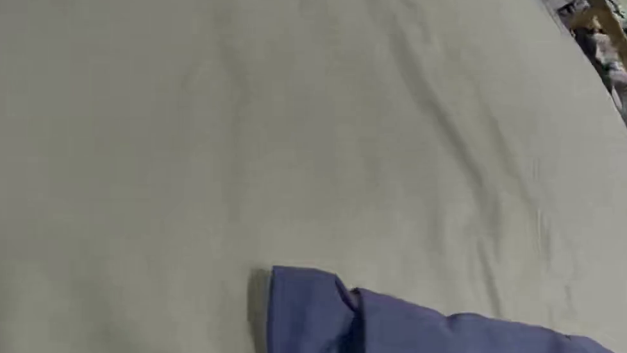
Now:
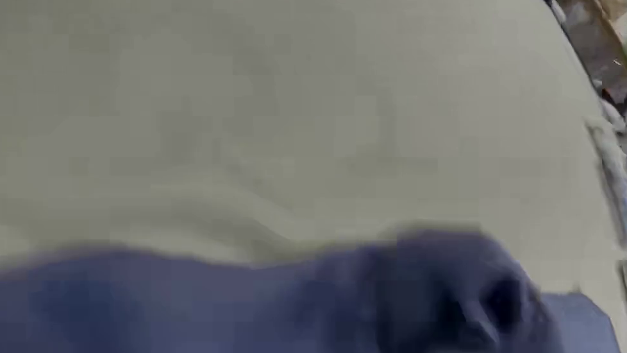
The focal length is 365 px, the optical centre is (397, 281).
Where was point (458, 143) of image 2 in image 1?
[612, 296]
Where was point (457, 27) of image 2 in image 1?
[606, 208]
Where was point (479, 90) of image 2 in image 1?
[615, 257]
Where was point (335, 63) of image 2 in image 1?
[587, 260]
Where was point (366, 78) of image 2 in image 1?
[593, 267]
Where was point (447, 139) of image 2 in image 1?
[610, 295]
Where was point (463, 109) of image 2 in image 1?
[612, 274]
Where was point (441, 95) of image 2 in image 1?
[608, 268]
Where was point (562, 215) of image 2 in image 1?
out of view
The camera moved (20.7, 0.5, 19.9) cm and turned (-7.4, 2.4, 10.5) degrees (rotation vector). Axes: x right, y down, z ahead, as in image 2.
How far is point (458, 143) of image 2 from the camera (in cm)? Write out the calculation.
In image 1: (612, 296)
Lens distortion: too large to triangulate
Depth by eye ≈ 21.5 cm
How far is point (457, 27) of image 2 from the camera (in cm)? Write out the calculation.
In image 1: (606, 208)
Lens distortion: too large to triangulate
Depth by eye ≈ 27.6 cm
